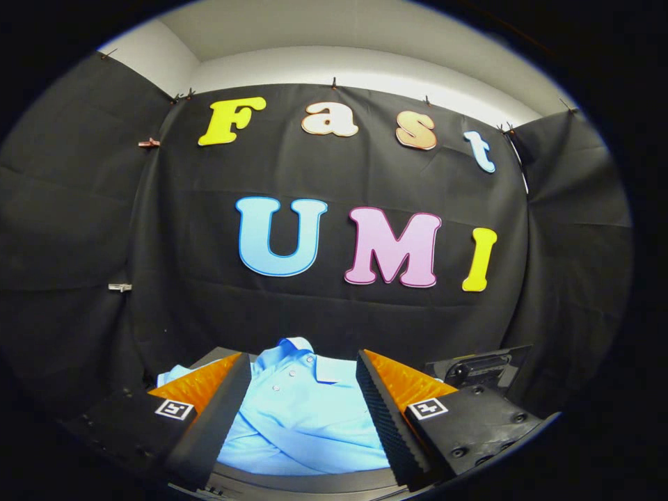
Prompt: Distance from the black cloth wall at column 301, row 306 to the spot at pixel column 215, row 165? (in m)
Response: 0.721 m

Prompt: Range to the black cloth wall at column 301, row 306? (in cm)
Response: 79.6 cm

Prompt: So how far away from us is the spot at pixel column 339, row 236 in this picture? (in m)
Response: 0.808 m

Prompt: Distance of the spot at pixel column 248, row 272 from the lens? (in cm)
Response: 77.7 cm

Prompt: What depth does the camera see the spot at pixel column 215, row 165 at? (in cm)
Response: 73.7 cm

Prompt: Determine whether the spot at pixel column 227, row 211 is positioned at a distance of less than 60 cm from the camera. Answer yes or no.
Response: no

